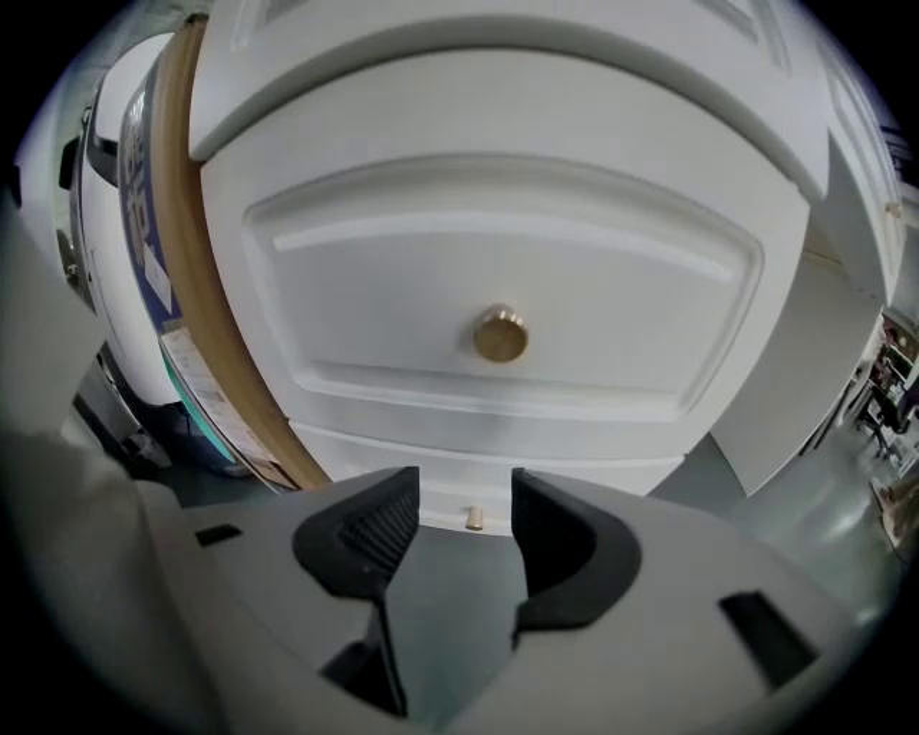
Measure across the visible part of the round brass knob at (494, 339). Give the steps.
Actual size ≈ 1.9 cm
Edge pixels: (478, 354), (519, 318)
Size in pixels = √((519 − 478)² + (354 − 318)²) = 55 px
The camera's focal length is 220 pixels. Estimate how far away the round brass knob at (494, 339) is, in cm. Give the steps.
Depth = focal length × actual size ÷ size in pixels = 220 × 1.9 ÷ 55 = 7.6 cm
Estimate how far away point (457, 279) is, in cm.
8.5
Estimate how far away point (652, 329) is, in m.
0.083
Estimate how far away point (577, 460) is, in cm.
14.3
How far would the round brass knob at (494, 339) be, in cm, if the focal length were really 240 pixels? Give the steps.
Depth = focal length × actual size ÷ size in pixels = 240 × 1.9 ÷ 55 = 8.3 cm
